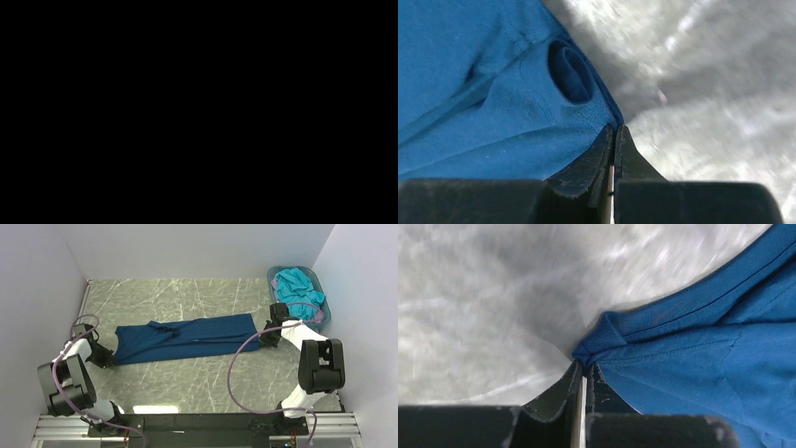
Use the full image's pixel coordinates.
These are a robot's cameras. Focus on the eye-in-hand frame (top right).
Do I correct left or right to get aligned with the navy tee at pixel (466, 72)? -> left
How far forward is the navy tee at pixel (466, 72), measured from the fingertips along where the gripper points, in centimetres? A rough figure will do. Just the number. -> 3
